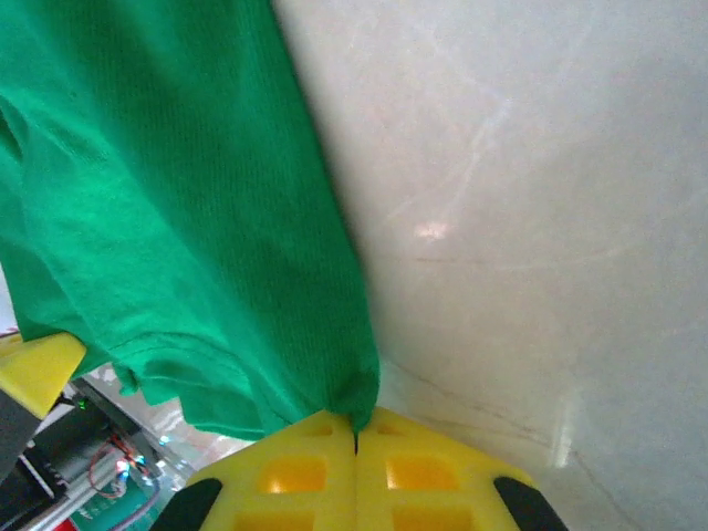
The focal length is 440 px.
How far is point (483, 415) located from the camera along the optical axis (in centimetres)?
7.6

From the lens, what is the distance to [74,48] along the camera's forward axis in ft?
0.259

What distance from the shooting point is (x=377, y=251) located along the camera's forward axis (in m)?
0.072

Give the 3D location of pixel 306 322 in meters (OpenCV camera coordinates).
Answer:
(-0.008, 0.011, 0.083)

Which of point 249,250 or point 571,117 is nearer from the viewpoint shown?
point 571,117

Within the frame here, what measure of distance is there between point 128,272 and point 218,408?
0.187ft

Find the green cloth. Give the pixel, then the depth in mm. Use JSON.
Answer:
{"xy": [166, 210], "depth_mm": 88}

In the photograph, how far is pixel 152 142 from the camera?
0.081m

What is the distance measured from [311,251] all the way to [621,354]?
50mm

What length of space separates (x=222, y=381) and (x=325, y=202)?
0.095 metres

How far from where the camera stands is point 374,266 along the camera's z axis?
7.5 cm

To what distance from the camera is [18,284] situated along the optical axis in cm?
19.5

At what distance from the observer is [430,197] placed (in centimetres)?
6.1

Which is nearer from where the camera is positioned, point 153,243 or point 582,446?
point 582,446

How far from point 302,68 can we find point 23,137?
10.9 centimetres

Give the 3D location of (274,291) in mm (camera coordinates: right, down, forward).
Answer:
(-14, 5, 83)

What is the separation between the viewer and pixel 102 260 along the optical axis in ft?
0.440

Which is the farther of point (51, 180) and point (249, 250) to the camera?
point (51, 180)
